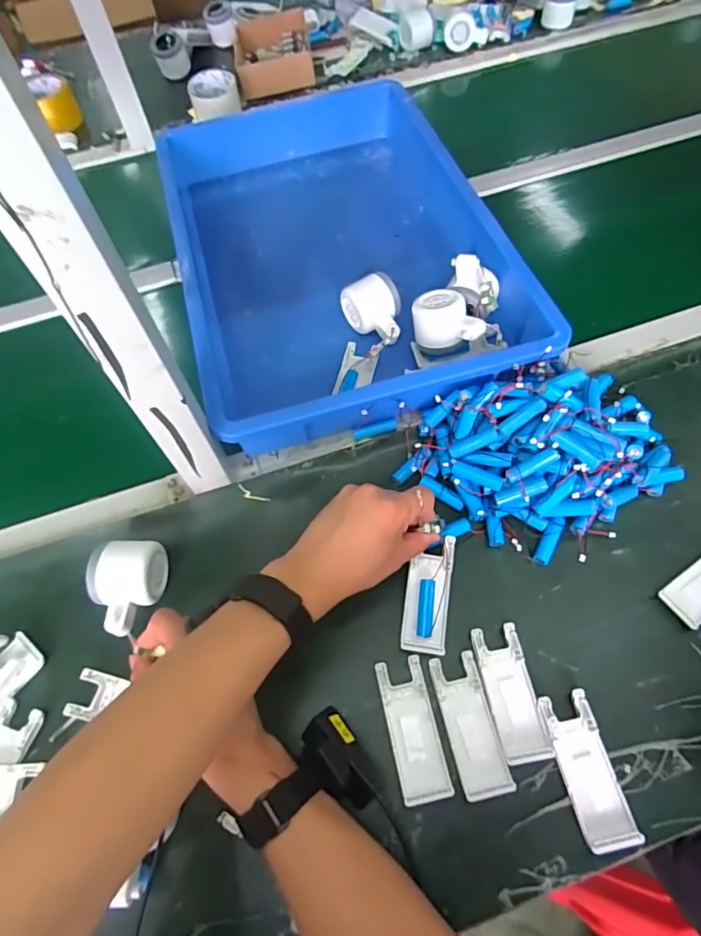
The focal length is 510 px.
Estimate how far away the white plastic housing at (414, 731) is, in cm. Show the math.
Edges: (410, 655), (443, 799)
Actual span ≈ 12.1 cm
Span in pixels = √((443 − 410)² + (799 − 655)²) = 148 px
Depth = focal length × actual span / span in pixels = 510 × 12.1 / 148 = 41.7 cm
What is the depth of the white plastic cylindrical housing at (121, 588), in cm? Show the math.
Edges: (126, 540), (126, 636)
Actual span ≈ 8.7 cm
Span in pixels = 636 − 540 = 96 px
Depth = focal length × actual span / span in pixels = 510 × 8.7 / 96 = 46.2 cm
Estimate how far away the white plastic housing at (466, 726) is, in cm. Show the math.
Edges: (437, 658), (485, 800)
Actual span ≈ 12.2 cm
Span in pixels = √((485 − 437)² + (800 − 658)²) = 150 px
Depth = focal length × actual span / span in pixels = 510 × 12.2 / 150 = 41.5 cm
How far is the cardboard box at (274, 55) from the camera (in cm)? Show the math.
Edges: (264, 14), (280, 96)
Actual span ≈ 15.8 cm
Span in pixels = √((280 − 264)² + (96 − 14)²) = 84 px
Depth = focal length × actual span / span in pixels = 510 × 15.8 / 84 = 95.9 cm
